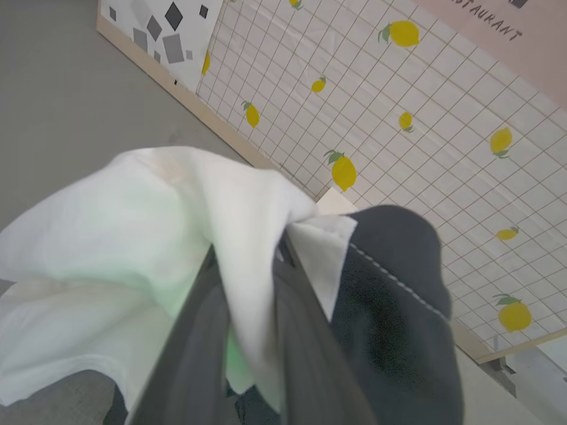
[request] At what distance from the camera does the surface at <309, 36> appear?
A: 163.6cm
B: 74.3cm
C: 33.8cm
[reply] B
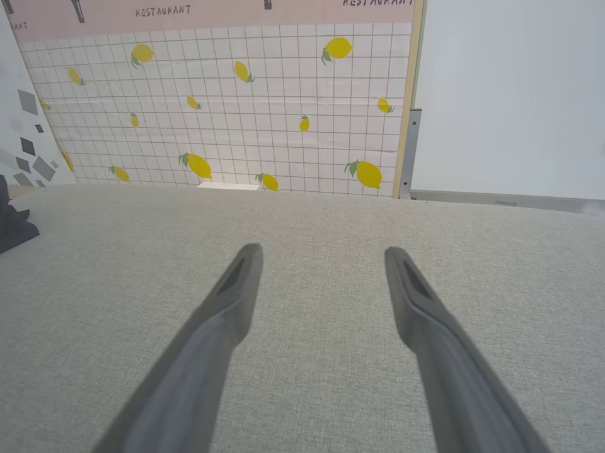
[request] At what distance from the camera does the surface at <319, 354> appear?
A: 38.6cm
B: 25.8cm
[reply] B
